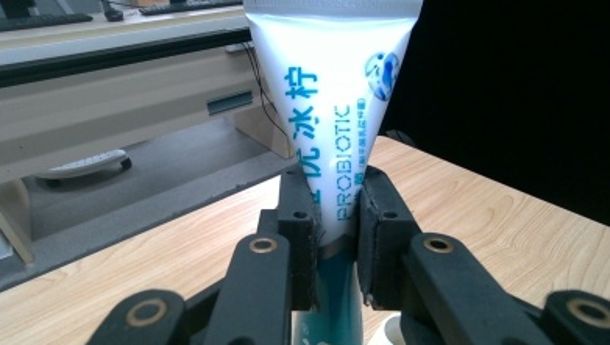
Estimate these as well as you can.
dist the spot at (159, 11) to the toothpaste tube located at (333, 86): 148.4 centimeters
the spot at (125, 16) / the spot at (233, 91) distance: 49.0 centimeters
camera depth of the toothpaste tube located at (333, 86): 8.1 centimeters
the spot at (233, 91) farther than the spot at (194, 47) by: 45.5 centimeters
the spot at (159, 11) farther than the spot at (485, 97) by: 56.9 centimeters
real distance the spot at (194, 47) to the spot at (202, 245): 74.9 centimeters
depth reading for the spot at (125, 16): 128.3 centimeters
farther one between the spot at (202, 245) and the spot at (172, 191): The spot at (172, 191)
